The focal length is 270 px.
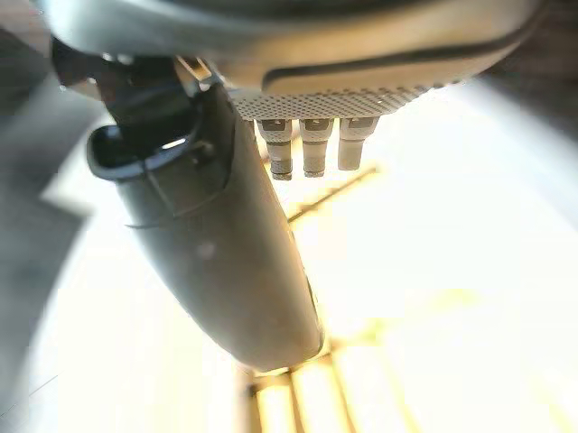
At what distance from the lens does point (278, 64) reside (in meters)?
0.052

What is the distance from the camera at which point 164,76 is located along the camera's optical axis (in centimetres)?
4.8

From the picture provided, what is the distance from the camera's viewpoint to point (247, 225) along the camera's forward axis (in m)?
0.064

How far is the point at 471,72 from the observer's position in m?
0.059

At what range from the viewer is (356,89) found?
6.8cm

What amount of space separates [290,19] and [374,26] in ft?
0.043

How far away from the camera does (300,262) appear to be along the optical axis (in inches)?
3.67

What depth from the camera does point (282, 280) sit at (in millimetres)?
72

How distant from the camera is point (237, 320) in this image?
3.01 inches

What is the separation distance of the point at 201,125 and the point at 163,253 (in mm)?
30

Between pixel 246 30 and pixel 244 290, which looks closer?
pixel 246 30

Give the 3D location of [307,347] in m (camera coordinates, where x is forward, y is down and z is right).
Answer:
(0.086, 0.038, 0.006)

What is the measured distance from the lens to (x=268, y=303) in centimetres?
7.4

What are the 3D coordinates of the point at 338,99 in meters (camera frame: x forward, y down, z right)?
(0.075, -0.035, 0.014)

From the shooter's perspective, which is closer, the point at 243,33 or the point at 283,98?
the point at 243,33

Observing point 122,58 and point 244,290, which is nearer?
point 122,58

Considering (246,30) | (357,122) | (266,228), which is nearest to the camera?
(246,30)

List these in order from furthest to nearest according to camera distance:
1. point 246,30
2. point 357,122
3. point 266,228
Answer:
1. point 357,122
2. point 266,228
3. point 246,30

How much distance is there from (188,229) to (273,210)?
0.022 meters

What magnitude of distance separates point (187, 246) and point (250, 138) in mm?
30

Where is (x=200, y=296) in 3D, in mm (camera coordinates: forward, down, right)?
(70, 18, -23)

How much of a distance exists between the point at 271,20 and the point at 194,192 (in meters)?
0.033

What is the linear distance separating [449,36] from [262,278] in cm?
6.2
